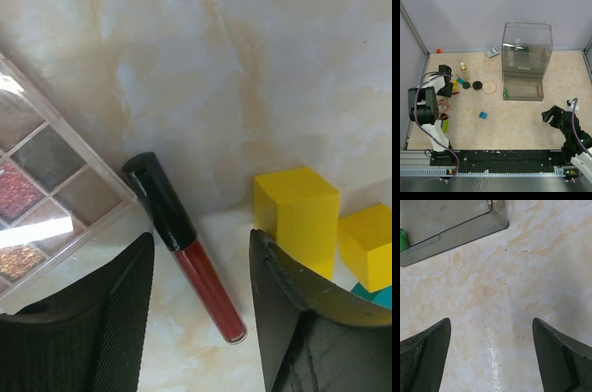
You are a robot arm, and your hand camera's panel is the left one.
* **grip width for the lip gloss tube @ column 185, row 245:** 11mm.
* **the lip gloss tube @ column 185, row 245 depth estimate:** 141mm.
